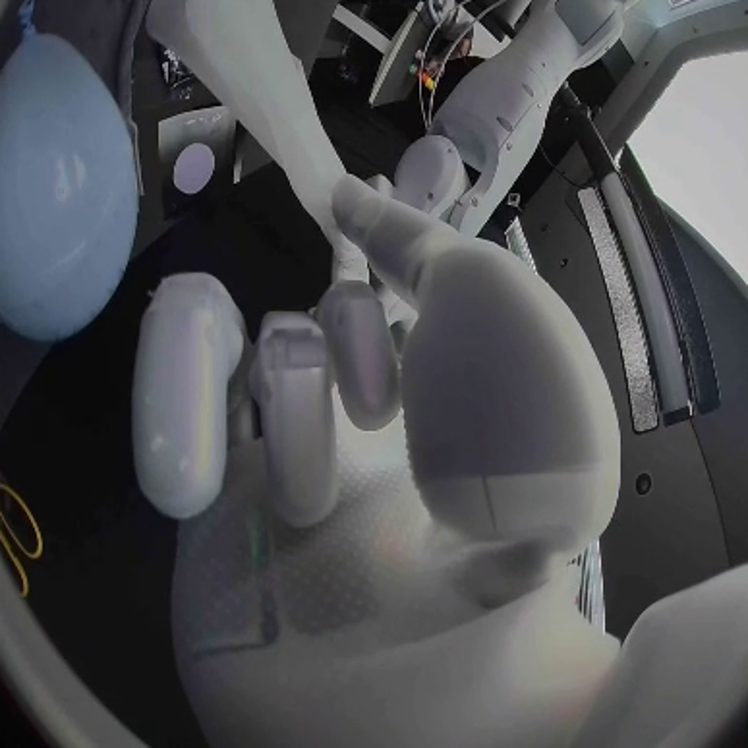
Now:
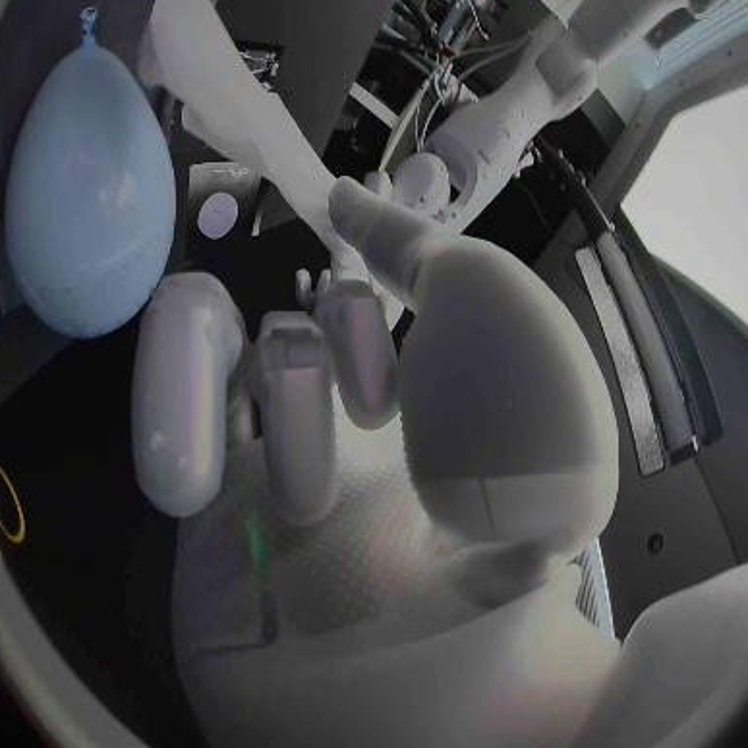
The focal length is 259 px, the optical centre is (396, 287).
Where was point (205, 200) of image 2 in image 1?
[179, 154]
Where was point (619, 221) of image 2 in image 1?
[626, 161]
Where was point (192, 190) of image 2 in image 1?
[162, 147]
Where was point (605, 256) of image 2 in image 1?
[610, 197]
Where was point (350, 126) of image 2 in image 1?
[339, 53]
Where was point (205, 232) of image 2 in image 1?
[182, 189]
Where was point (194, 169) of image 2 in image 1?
[162, 125]
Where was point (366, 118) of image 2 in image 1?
[355, 44]
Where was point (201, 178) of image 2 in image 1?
[172, 133]
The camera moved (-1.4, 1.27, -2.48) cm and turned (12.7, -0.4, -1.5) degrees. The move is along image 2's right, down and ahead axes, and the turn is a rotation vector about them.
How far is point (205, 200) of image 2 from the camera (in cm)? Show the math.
Same point in image 1: (179, 154)
Lens distortion: too large to triangulate
Estimated depth: about 37.7 cm
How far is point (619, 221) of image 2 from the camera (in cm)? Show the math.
Same point in image 1: (626, 161)
Lens distortion: too large to triangulate
Estimated depth: about 37.5 cm
